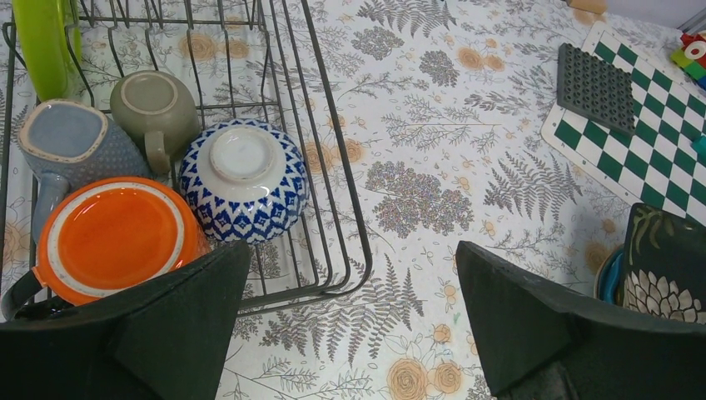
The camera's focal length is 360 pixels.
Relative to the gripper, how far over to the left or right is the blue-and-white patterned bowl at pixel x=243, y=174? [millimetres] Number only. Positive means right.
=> -83
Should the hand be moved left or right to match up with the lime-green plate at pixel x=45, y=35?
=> left
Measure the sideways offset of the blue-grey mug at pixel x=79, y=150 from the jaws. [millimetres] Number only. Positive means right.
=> -166
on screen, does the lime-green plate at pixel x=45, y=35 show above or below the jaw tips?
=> above
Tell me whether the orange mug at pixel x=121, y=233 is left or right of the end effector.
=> left
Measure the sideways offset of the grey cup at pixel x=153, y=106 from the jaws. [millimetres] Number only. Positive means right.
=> -155
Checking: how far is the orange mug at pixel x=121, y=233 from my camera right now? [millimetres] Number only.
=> 210
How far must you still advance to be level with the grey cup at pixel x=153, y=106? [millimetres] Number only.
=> 154
